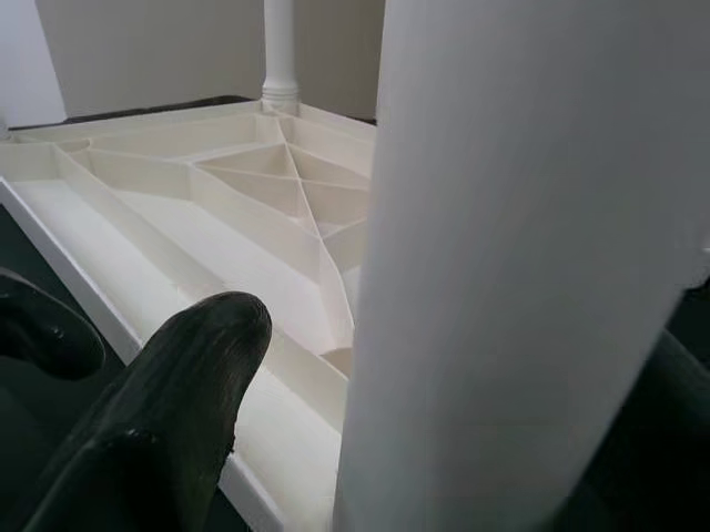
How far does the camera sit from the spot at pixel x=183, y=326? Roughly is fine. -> Around 0.07 metres
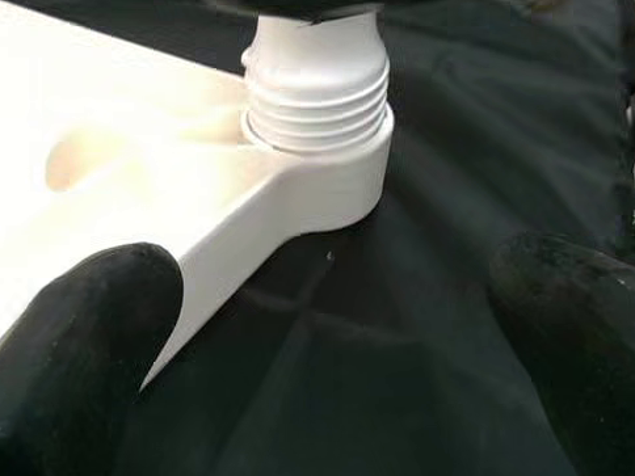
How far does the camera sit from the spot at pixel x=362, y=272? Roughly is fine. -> Around 0.20 metres
